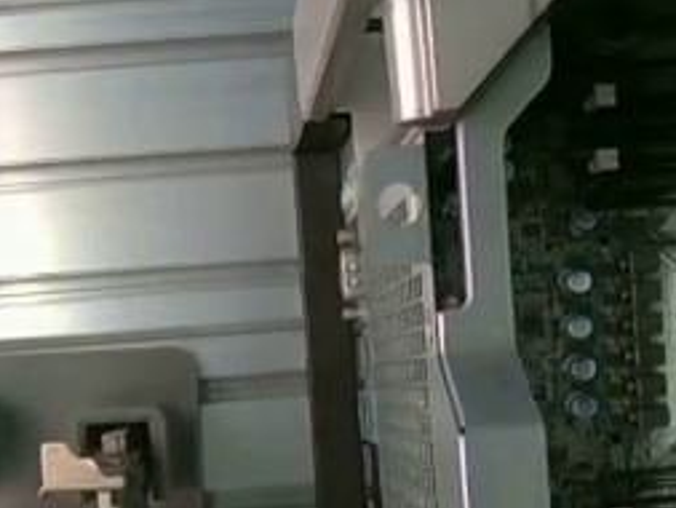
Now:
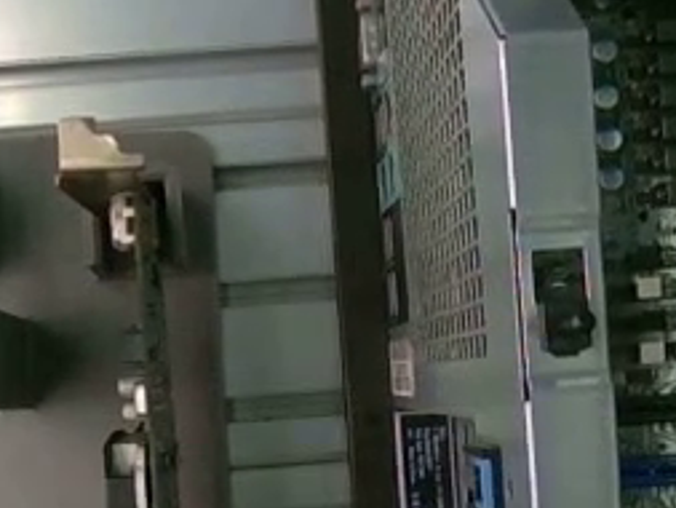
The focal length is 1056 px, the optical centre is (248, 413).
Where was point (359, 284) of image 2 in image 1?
[339, 502]
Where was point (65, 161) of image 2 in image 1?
[48, 480]
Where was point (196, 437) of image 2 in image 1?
out of view
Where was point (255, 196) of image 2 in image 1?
[239, 408]
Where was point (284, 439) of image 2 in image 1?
out of view
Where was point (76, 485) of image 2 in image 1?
out of view
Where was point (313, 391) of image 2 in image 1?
out of view
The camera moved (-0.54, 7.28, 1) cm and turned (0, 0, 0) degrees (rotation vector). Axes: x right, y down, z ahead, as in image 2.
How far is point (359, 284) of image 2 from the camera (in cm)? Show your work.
Match in image 1: (339, 502)
Lens distortion: small
With the camera's turn undone = (339, 502) rotated by (0, 0, 0) degrees = (339, 502)
Disparity in y = 502 - 284 = 218 px
Pixels from centre = 502 - 413 = 89 px
Depth = (focal length * move down - pixels from centre * move ahead) / disparity = (1056 * 7.28 - 89 * 1) / 218 = (7687.68 - 89) / 218 = 7598.68 / 218 = 34.9 cm
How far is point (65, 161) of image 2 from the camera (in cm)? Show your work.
Match in image 1: (48, 480)
Lens distortion: small
With the camera's turn undone = (48, 480) rotated by (0, 0, 0) degrees = (48, 480)
Disparity in y = 480 - 161 = 319 px
Pixels from centre = 480 - 413 = 67 px
Depth = (focal length * move down - pixels from centre * move ahead) / disparity = (1056 * 7.28 - 67 * 1) / 319 = (7687.68 - 67) / 319 = 7620.68 / 319 = 23.9 cm
